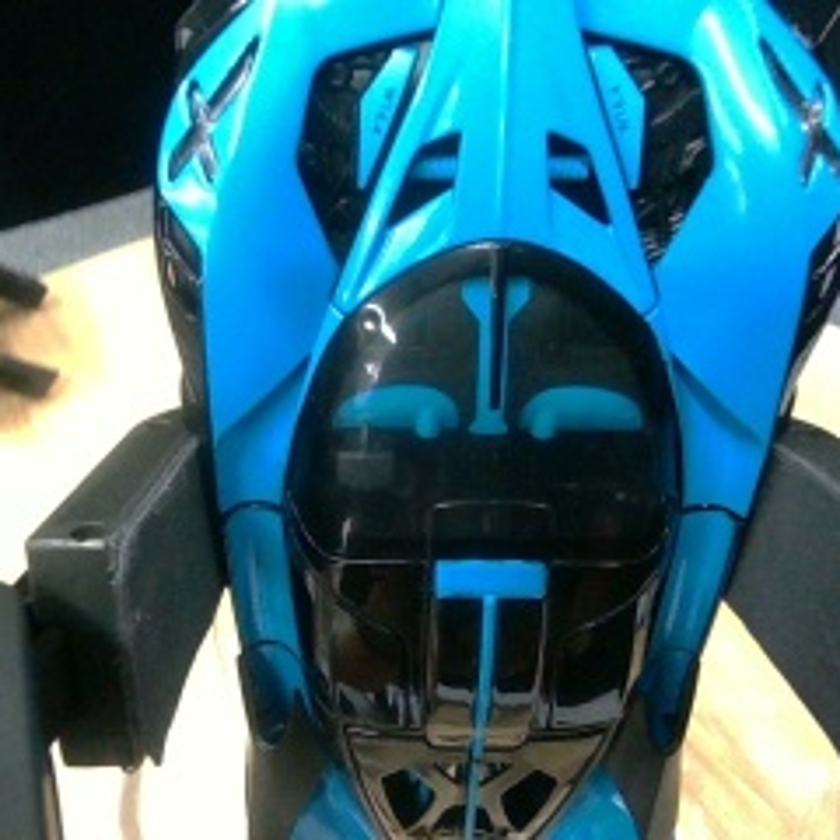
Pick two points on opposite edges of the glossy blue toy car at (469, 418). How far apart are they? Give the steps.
Actual size ≈ 6.0 cm
Opposite edges: (197, 418), (778, 418)
Size in the image = 778 − 197 = 581 px
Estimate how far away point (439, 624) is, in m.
0.079
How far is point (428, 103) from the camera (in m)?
0.069
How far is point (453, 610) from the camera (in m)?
0.078
